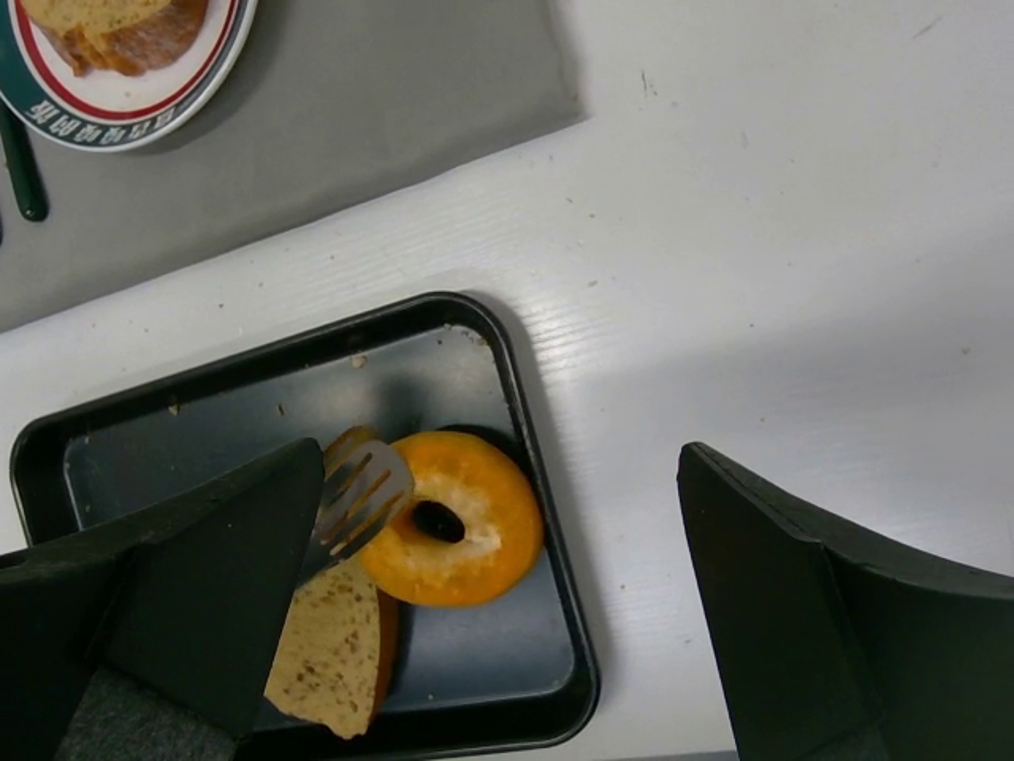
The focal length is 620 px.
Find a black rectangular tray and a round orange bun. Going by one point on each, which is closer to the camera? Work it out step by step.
Black rectangular tray: pixel (498, 674), depth ≈ 34.3 cm
Round orange bun: pixel (463, 474), depth ≈ 30.1 cm
Comparison: 30.1 < 34.3
Answer: round orange bun
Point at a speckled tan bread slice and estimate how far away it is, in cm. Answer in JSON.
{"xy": [333, 666], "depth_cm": 34.1}
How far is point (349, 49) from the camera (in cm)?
32.6
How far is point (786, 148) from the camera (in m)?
0.288
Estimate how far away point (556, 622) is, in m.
0.332
